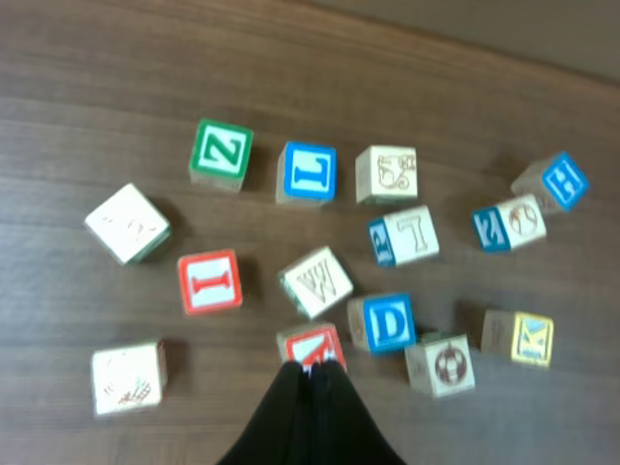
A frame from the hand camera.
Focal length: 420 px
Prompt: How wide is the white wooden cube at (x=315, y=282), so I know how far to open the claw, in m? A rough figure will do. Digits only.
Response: 0.03

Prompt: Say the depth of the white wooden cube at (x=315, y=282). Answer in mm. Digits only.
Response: 237

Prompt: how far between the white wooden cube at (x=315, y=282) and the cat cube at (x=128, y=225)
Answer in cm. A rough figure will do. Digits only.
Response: 10

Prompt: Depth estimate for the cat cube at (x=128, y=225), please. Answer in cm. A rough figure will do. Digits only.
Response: 22

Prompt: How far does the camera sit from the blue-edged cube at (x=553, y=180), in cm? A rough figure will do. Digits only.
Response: 28

